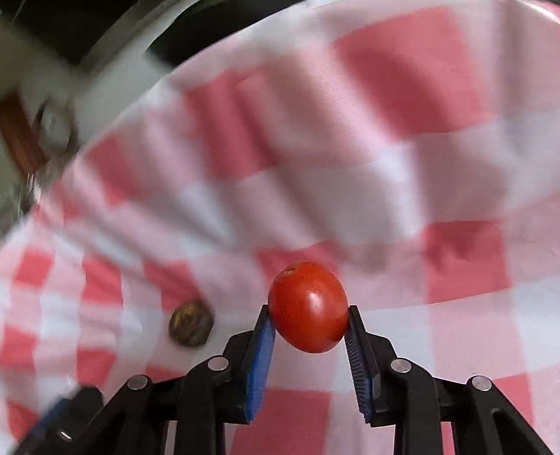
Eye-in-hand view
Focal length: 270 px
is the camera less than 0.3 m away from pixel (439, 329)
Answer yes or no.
Yes
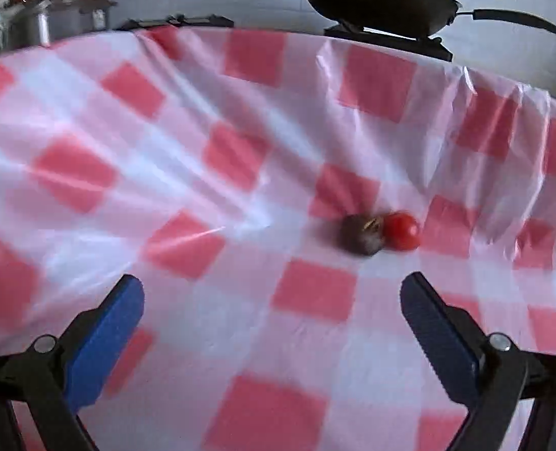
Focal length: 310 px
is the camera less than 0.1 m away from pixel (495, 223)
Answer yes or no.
No
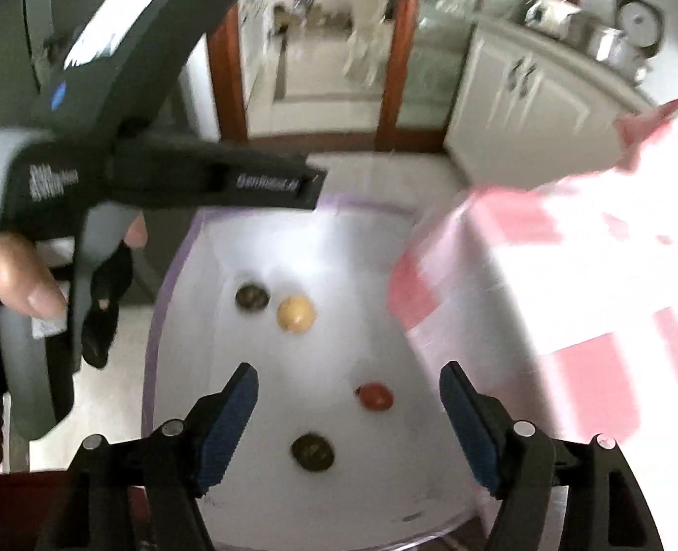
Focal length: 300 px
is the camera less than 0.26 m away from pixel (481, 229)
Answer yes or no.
Yes
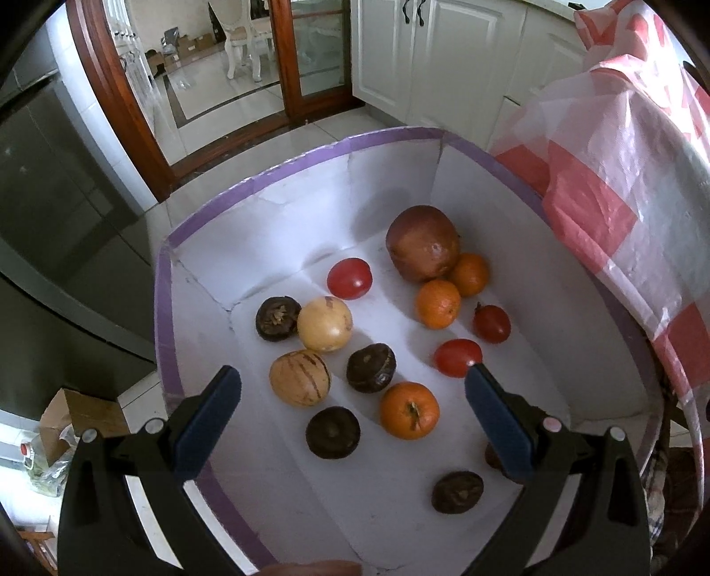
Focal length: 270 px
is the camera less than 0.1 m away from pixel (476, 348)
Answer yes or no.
No
